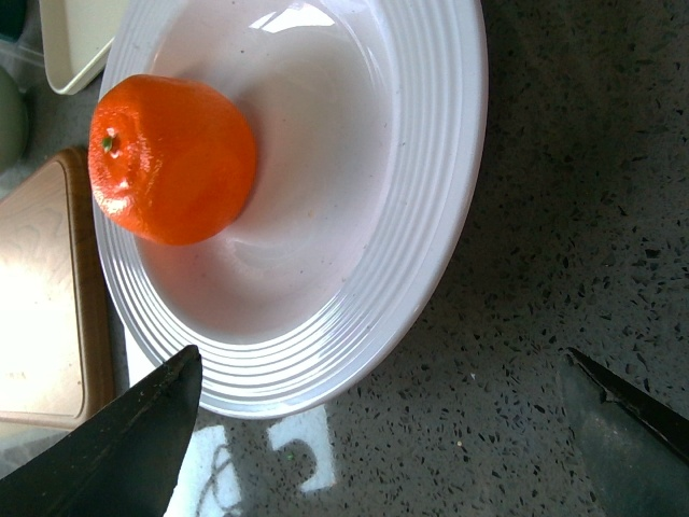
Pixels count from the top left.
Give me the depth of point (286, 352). 15.9 cm
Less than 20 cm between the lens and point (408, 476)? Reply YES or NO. YES
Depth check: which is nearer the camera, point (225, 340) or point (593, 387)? point (593, 387)
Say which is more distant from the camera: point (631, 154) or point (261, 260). point (261, 260)
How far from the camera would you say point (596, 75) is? 12.9 cm
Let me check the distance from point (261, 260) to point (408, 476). 11.1 cm
